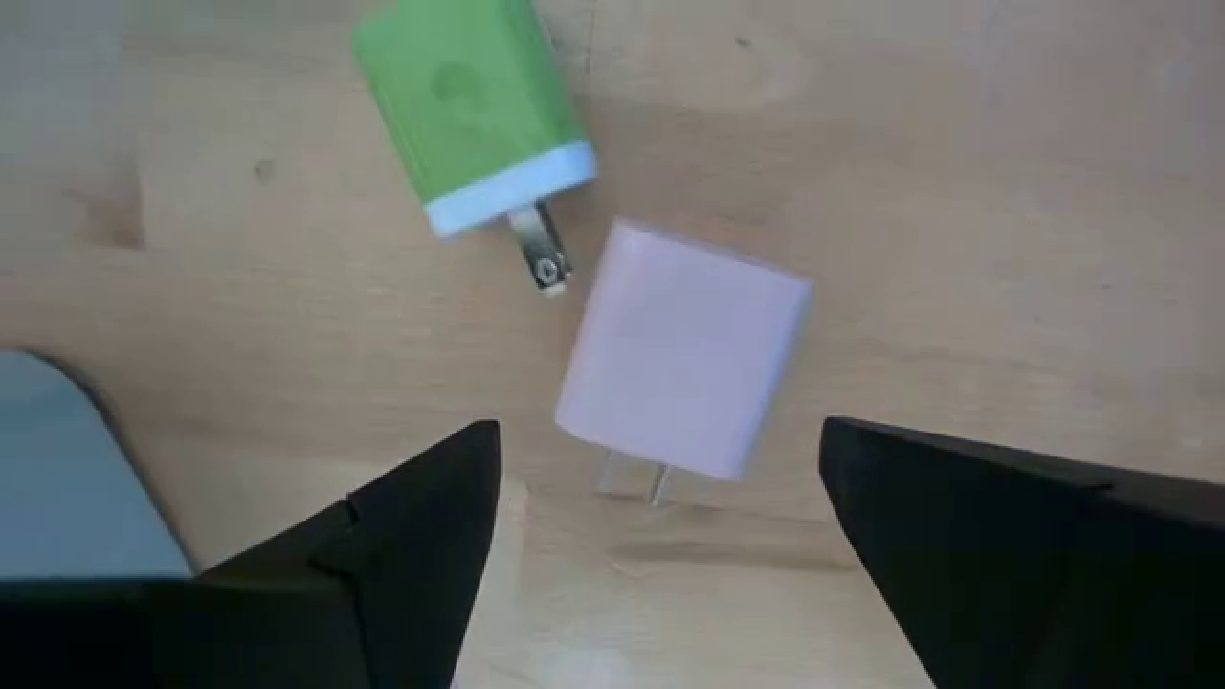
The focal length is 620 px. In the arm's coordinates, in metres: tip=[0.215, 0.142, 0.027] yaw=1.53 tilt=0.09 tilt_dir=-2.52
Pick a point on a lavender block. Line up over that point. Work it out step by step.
Lavender block: at (688, 370)
Where the gripper would land: (667, 417)
Error right in the image ~ 0.004 m
Error up in the image ~ 0.009 m
Image right, in the arm's axes = (cos(yaw), sin(yaw)) = (cos(1.53), sin(1.53)) = (0.041, 0.999)
Image up, in the arm's axes = (-sin(yaw), cos(yaw)) = (-0.999, 0.041)
Move = error right * image right + error up * image up = 0.004 * (0.041, 0.999) + 0.009 * (-0.999, 0.041) = (-0.009, 0.004) m
Target = tip + move = (0.215, 0.142) + (-0.009, 0.004) = (0.206, 0.146) m
Length of the move = sqrt((-0.009)**2 + 0.004**2) = 0.010 m
Already lined up (within 0.02 m)? 0.010 < 0.02, so yes
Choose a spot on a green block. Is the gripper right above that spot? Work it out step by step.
Green block: at (469, 104)
Where the gripper would land: (667, 417)
Error right in the image ~ -0.035 m
Error up in the image ~ 0.058 m
Image right, in the arm's axes = (cos(yaw), sin(yaw)) = (cos(1.53), sin(1.53)) = (0.041, 0.999)
Image up, in the arm's axes = (-sin(yaw), cos(yaw)) = (-0.999, 0.041)
Move = error right * image right + error up * image up = -0.035 * (0.041, 0.999) + 0.058 * (-0.999, 0.041) = (-0.059, -0.033) m
Target = tip + move = (0.215, 0.142) + (-0.059, -0.033) = (0.156, 0.109) m
Length of the move = sqrt((-0.059)**2 + (-0.033)**2) = 0.068 m
Lined up (within 0.02 m)? 0.068 >= 0.02, so no
